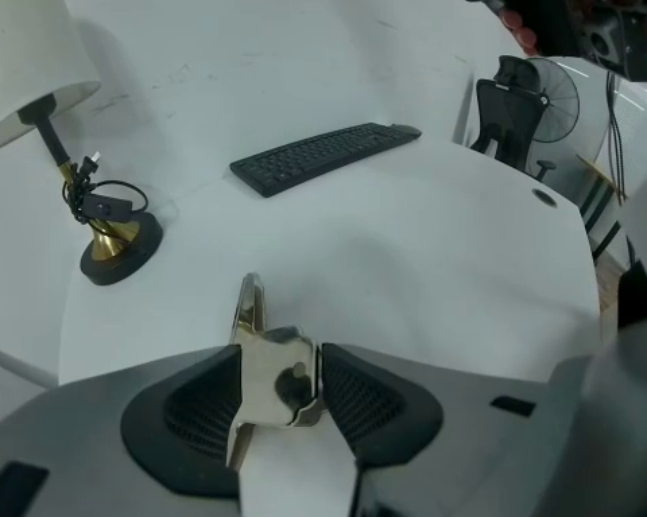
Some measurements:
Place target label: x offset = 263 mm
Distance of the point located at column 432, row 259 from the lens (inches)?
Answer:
9.0 inches.
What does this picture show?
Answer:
A gripper holds a shiny metallic object above a white table that has a black keyboard and a lamp on it.
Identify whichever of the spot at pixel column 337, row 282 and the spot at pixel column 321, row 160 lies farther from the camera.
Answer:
The spot at pixel column 321, row 160.
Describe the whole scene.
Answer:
A gripper with black fingers holds a shiny metallic object at the bottom of the view, over a white tabletop. A black keyboard lies on the table, and a lamp with a white shade and a black and gold base stands on the left with its cord bundled around it. In the background on the right are a black office chair, a round fan and some hanging cables.
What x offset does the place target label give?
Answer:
The label gives an x offset of 263 mm.
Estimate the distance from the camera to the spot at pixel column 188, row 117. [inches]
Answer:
9.4 inches.
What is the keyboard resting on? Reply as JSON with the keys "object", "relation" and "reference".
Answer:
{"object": "keyboard", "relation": "on", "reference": "white table"}
